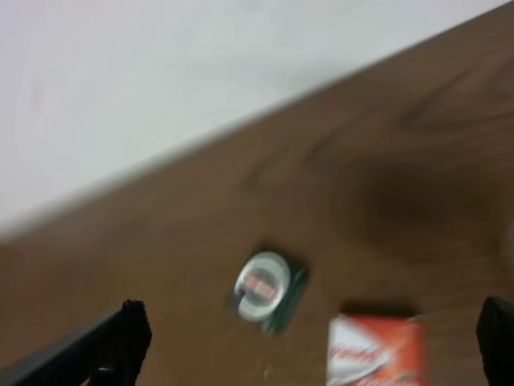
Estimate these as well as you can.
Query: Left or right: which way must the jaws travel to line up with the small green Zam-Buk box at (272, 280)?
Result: left
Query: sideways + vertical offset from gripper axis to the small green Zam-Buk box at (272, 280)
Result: 0.031 m left, then 0.154 m down
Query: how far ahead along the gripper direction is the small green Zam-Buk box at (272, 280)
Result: 0.198 m
